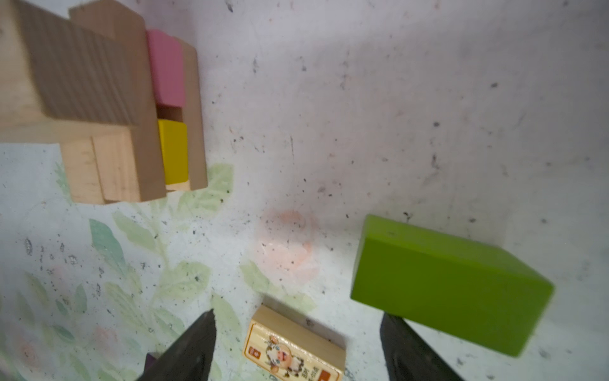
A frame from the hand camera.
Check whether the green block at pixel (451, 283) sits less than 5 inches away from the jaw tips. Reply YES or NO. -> YES
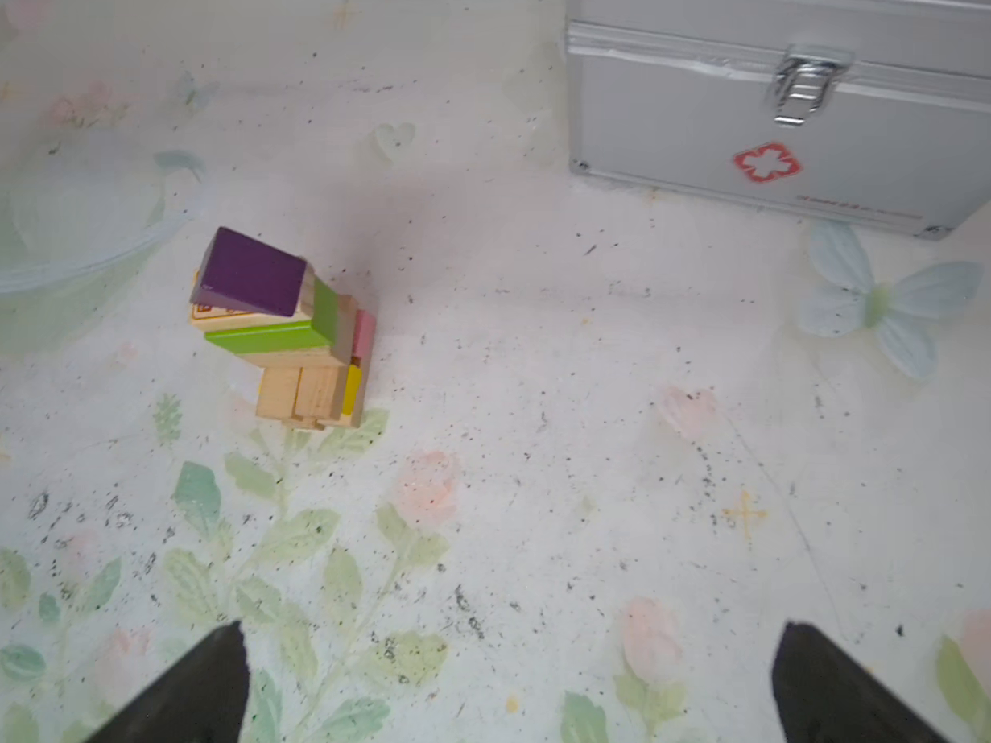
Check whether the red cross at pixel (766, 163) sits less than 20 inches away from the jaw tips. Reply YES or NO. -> YES
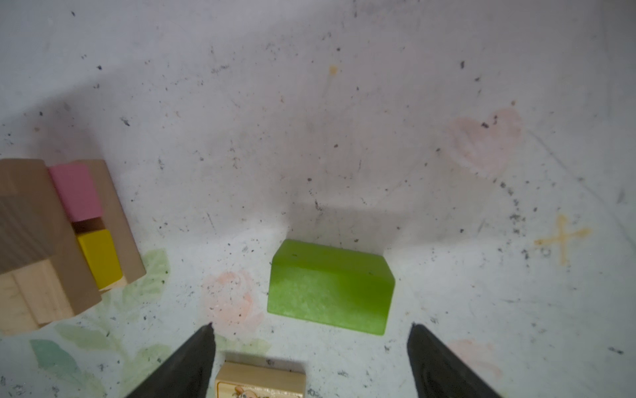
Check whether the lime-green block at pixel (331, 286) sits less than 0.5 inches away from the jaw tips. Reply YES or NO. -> NO
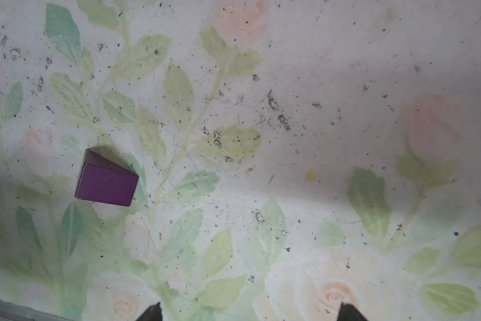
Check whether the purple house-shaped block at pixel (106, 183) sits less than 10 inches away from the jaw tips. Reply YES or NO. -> YES
